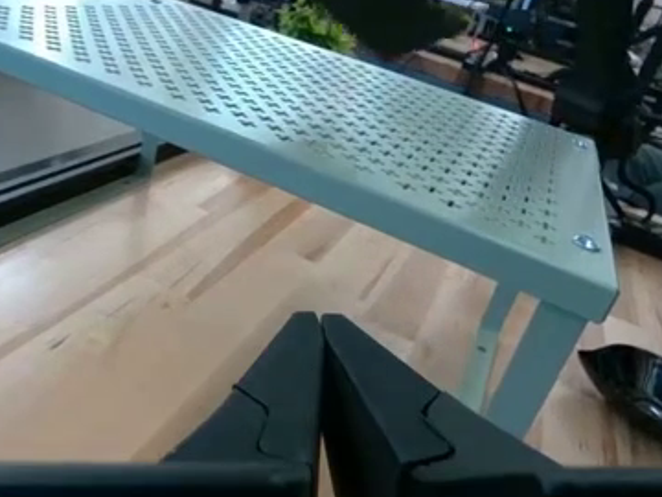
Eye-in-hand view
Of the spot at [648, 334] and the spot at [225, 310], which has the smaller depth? The spot at [225, 310]
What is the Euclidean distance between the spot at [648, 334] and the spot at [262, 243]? 339 millimeters
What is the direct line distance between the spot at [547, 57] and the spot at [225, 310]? 1868 millimeters
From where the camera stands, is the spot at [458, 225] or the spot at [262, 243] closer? The spot at [458, 225]
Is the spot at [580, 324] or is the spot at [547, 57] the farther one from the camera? The spot at [547, 57]
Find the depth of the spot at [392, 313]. 429 millimeters
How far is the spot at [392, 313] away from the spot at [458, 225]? 246 millimeters
